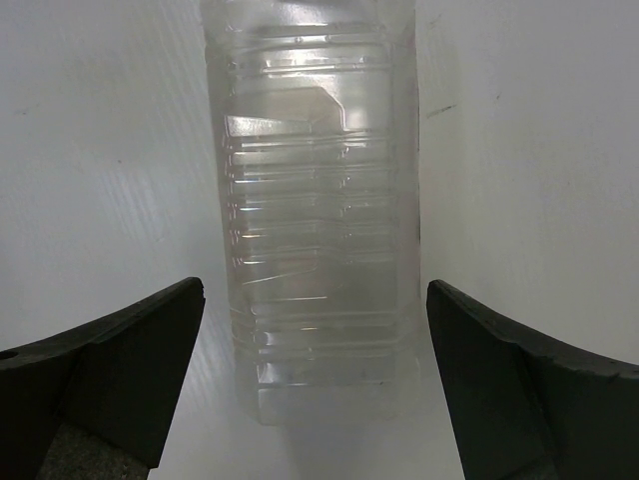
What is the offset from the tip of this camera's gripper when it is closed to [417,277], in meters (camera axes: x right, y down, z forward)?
(0.058, 0.004, 0.080)

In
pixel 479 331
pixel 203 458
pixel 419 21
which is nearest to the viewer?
pixel 479 331

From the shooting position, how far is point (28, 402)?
6.4 cm

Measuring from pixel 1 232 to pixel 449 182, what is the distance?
25.7cm

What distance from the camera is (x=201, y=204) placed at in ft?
0.72

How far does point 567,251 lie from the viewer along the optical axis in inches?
8.97

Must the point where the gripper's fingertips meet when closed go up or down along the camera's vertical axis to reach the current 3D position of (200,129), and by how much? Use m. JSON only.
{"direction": "up", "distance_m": 0.078}

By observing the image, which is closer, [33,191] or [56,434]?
[56,434]

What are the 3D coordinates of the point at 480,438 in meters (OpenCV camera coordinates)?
(0.038, 0.050, 0.097)

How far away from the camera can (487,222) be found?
22.4cm

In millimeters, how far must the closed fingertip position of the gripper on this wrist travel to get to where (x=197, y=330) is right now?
45

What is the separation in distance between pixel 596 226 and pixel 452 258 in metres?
0.09

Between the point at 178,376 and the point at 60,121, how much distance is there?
0.17 meters

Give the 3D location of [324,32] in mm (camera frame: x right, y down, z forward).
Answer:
(-2, -107, 204)

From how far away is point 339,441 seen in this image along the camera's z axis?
0.818 ft

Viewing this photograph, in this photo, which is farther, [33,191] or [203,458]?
[203,458]

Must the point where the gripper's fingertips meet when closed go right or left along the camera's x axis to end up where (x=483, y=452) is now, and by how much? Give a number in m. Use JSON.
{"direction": "right", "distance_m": 0.044}

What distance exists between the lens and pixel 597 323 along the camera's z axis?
9.31 inches

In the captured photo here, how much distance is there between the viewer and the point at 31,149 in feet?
0.70

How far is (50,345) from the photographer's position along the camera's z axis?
0.08 m

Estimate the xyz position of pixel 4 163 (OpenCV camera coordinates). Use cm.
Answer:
(-18.0, -4.1, 21.5)

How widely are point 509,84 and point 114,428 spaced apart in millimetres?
228

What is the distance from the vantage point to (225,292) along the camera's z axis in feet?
0.75

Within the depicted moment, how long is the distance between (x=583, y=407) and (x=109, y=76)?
24.2cm

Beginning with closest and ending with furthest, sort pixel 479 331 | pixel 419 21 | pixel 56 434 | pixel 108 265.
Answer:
pixel 56 434, pixel 479 331, pixel 419 21, pixel 108 265

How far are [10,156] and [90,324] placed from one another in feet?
0.58
